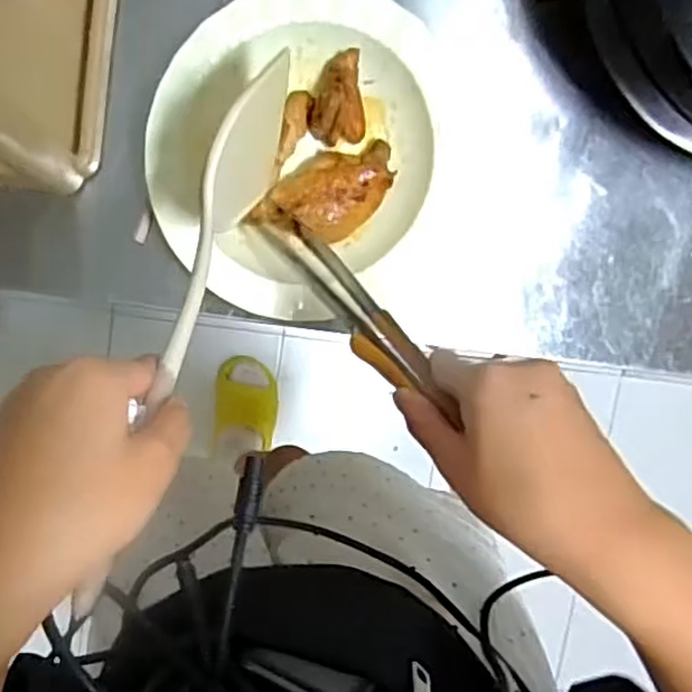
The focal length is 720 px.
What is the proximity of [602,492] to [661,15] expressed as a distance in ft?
0.869

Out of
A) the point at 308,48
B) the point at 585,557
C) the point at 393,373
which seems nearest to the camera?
the point at 585,557

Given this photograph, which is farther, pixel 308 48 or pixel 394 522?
pixel 394 522

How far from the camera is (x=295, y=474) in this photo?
0.704 metres

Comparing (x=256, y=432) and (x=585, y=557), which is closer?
(x=585, y=557)

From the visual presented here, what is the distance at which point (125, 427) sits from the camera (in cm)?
25.2

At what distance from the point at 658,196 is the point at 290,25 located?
27.0cm

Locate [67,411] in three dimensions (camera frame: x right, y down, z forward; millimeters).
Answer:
(-100, 24, 241)

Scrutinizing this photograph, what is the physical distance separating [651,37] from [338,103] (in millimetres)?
167

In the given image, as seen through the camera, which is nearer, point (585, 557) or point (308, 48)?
point (585, 557)

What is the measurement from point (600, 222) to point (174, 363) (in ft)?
1.139

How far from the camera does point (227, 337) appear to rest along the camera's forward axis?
1291 millimetres

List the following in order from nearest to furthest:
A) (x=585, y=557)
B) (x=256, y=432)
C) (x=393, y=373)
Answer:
(x=585, y=557) < (x=393, y=373) < (x=256, y=432)

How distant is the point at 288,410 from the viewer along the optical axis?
1.296 metres

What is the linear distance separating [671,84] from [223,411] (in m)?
0.856

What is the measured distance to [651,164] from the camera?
21.19 inches

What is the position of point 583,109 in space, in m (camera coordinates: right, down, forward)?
(0.148, -0.153, 0.537)

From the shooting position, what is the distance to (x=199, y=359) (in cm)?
129.0

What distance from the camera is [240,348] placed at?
1290 mm

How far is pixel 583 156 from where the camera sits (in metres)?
0.544

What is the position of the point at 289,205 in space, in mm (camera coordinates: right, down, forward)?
(-41, -89, 475)

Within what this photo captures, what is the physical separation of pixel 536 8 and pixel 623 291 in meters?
0.197

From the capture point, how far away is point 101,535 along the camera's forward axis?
0.230 m
